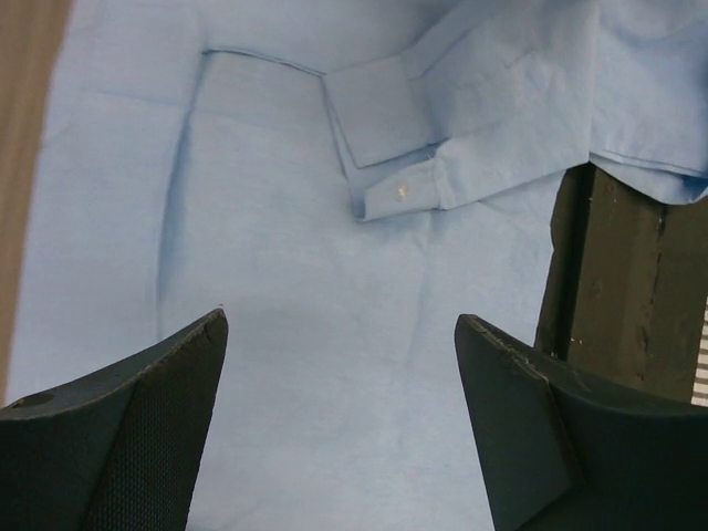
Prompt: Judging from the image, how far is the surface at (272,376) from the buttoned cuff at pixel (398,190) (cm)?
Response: 15.4 cm

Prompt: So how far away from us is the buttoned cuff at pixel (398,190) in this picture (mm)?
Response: 305 mm

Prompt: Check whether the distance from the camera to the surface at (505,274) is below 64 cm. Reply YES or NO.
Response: YES

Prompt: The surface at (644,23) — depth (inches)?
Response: 12.6 in

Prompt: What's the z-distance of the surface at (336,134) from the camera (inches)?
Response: 11.9 in

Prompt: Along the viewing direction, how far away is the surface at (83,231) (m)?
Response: 0.281 m

